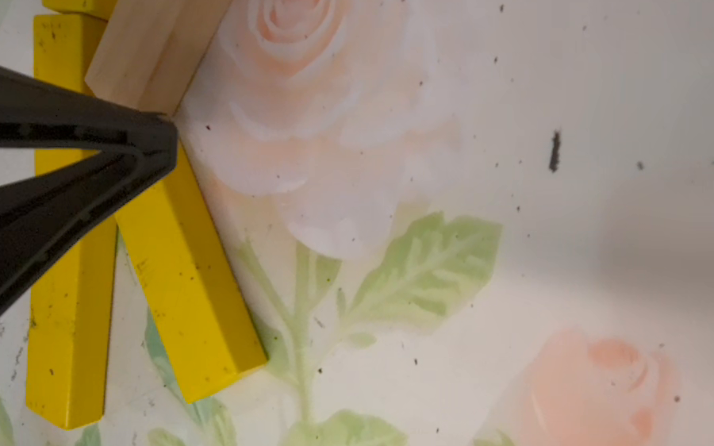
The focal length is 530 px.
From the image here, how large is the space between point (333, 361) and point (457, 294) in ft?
0.177

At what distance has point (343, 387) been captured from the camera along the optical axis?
0.187 m

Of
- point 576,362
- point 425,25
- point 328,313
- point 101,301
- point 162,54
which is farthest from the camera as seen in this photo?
point 101,301

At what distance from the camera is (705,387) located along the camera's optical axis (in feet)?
0.392

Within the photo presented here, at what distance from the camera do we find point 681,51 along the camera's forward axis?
0.124m

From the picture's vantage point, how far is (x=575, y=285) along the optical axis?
0.139m

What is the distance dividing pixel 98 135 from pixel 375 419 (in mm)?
116

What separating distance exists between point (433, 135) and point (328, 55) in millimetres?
47

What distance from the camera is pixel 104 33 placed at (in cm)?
24.5

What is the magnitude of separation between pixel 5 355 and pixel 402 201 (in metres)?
0.234

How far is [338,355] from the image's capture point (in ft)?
0.615

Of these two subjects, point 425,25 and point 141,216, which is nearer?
point 425,25

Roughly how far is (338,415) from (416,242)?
0.215ft

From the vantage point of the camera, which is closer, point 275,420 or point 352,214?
point 352,214

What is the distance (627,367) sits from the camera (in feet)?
0.430

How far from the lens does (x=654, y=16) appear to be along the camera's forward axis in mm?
127

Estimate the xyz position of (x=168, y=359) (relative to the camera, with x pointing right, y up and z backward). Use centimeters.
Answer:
(-6.7, -4.9, -21.6)

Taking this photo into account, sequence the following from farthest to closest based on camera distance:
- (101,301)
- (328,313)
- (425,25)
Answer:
(101,301)
(328,313)
(425,25)

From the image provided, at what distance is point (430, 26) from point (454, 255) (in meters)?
0.065

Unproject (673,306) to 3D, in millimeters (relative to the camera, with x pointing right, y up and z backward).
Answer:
(83, -20, -124)

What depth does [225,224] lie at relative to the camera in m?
0.217

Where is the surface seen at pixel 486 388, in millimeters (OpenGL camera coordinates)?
(40, -48, -156)

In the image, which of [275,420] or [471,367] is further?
[275,420]
